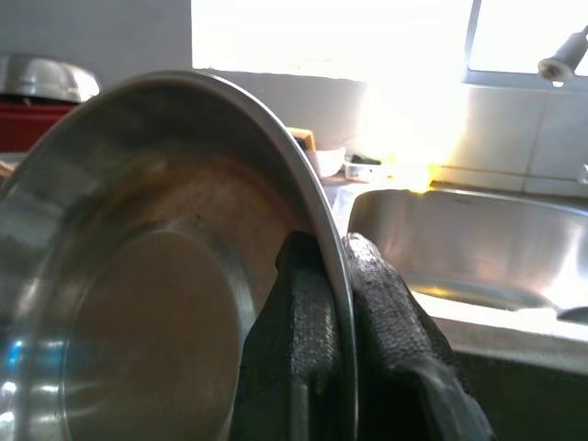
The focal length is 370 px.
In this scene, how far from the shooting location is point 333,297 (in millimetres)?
71

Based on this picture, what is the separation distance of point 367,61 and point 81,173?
759 mm

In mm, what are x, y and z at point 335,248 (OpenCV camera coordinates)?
(9, 6, 75)

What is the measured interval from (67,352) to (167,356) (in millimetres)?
60

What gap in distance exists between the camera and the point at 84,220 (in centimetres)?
17.1

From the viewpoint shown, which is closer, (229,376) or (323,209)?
(323,209)

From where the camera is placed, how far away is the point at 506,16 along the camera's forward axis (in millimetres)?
720

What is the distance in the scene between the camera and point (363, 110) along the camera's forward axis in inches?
29.87

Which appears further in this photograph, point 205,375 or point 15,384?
point 15,384

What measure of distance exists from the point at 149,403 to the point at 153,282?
4.7cm

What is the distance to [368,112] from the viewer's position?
0.756 m

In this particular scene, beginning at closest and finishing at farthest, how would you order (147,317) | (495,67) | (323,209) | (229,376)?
1. (323,209)
2. (229,376)
3. (147,317)
4. (495,67)

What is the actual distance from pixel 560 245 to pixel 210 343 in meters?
0.697

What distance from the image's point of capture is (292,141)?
8.9 cm

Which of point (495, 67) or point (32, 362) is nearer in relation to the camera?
point (32, 362)

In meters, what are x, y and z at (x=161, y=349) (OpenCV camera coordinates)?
(-0.052, 0.052, 0.145)

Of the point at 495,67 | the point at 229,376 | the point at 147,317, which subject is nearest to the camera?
the point at 229,376

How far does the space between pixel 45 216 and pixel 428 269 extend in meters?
0.687

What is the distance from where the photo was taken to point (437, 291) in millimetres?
712

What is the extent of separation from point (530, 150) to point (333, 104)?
391 mm

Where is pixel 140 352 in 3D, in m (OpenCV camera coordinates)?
(-0.063, 0.055, 0.151)

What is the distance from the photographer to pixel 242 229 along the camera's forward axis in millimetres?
140

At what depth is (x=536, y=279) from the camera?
0.660 metres
